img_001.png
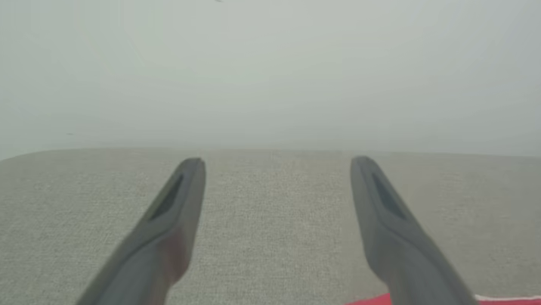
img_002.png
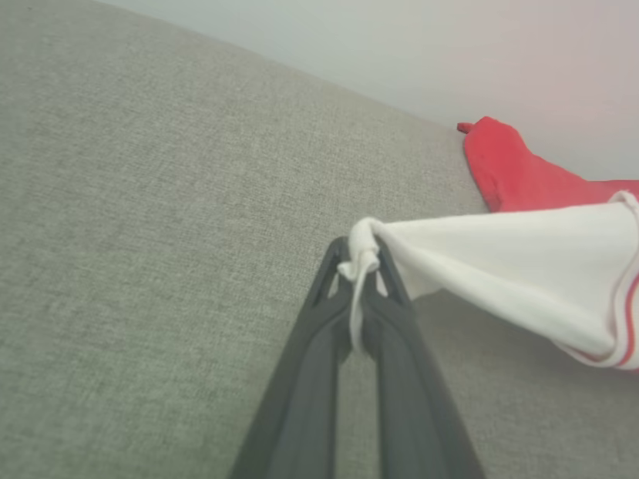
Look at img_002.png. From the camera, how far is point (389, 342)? The depth at point (389, 342) is 7.1 cm.
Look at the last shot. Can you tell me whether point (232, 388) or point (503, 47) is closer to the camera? Of point (232, 388) and point (503, 47), the lower depth value goes to point (232, 388).
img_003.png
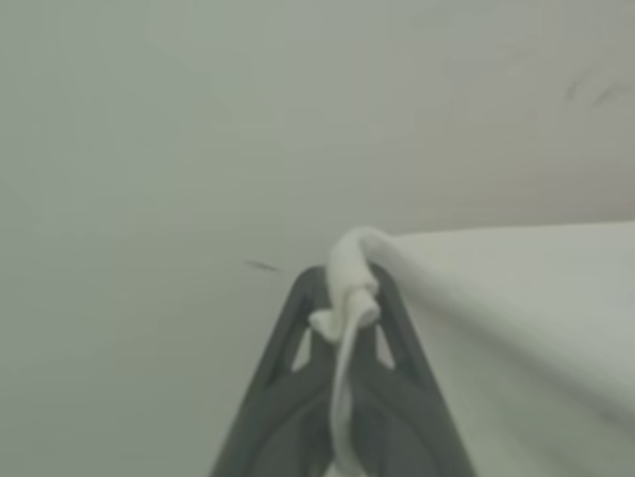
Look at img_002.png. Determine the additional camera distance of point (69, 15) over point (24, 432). Taking point (24, 432) as the reference, point (69, 15) is farther away by 15.7 cm.
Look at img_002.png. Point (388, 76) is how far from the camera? The camera is separated from point (388, 76) by 44.8 cm.
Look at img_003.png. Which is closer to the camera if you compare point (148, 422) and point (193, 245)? In the comparison between point (148, 422) and point (193, 245), the closer to the camera is point (193, 245).
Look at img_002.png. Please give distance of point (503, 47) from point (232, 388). The distance from point (503, 47) to point (232, 388) is 44.7 cm.
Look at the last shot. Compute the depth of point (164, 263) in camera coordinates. The distance between the lens and point (164, 263) is 27.6 cm.
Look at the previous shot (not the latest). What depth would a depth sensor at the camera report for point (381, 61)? Point (381, 61) appears at a camera distance of 43.7 cm.
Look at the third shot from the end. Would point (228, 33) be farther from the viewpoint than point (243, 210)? yep
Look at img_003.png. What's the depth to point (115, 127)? The distance between the lens and point (115, 127) is 25.2 cm.
